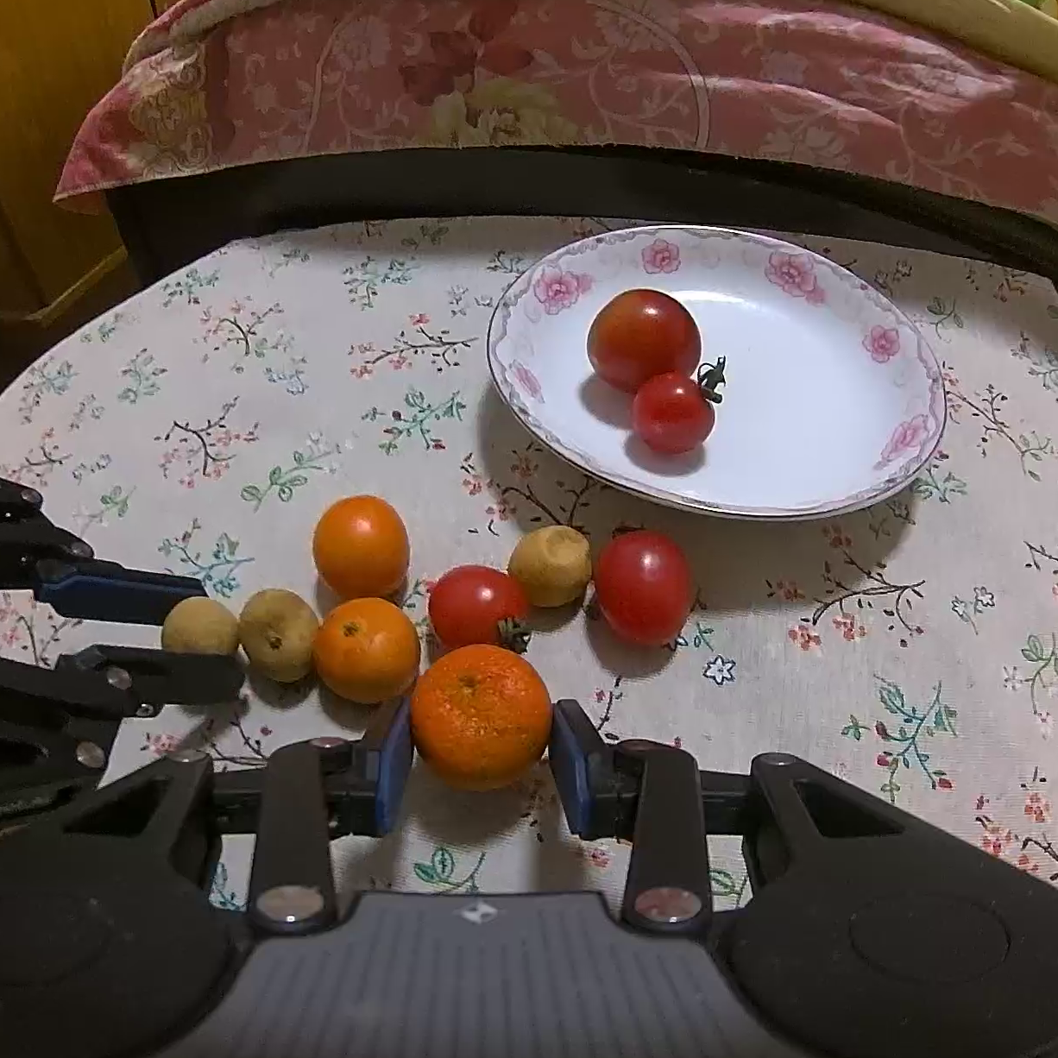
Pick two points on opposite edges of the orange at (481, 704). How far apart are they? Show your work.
Actual size ≈ 3.1 cm
Endpoints: (481, 645), (481, 789)
Apparent size = 789 - 645 = 144 px
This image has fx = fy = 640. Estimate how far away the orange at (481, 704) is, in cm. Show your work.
Distance from the camera = focal length × actual size / apparent size = 640 × 3.1 / 144 = 13.8 cm
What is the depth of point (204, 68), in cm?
32.1
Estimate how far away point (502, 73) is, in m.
0.277
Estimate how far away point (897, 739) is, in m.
0.159
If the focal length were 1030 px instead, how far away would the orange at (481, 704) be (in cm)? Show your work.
Distance from the camera = focal length × actual size / apparent size = 1030 × 3.1 / 144 = 22.2 cm
